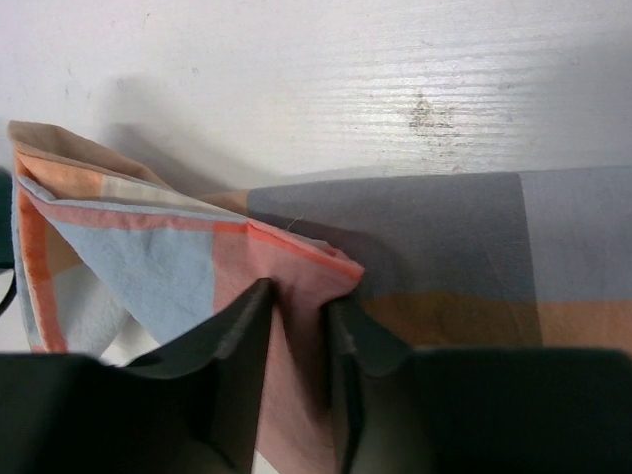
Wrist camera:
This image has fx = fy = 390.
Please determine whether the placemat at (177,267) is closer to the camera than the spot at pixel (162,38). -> Yep.
